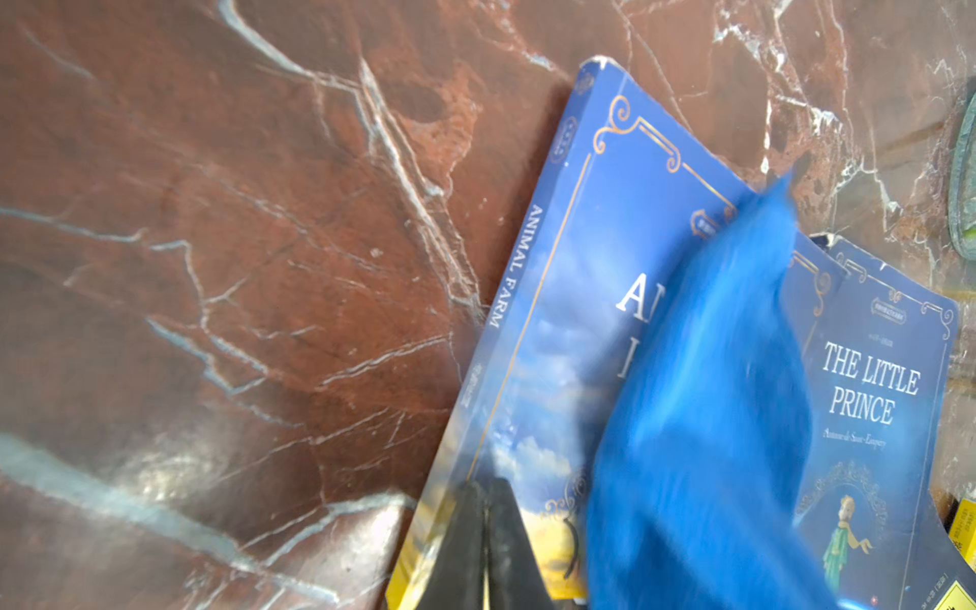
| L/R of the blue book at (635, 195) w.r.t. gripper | Right. |
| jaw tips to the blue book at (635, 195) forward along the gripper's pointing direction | 2.0 inches. |
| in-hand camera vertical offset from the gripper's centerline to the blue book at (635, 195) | Up 2.6 inches. |
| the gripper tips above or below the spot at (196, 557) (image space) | Above. |
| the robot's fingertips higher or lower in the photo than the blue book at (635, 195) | Lower. |
